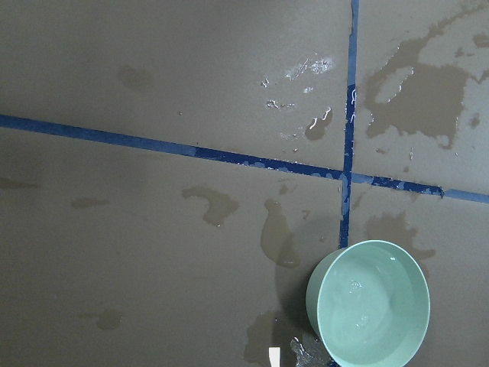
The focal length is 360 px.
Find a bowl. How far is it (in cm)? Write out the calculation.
Pixel: (367, 296)
Endpoints: (306, 303), (429, 303)
Size in pixels = 429 - 306 = 123 px
Actual size ≈ 12.0 cm
Depth = focal length · actual size / size in pixels = 360 · 12.0 / 123 = 35.1 cm
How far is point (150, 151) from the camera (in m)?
0.32
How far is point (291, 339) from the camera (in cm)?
33.8
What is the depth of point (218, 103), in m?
0.34
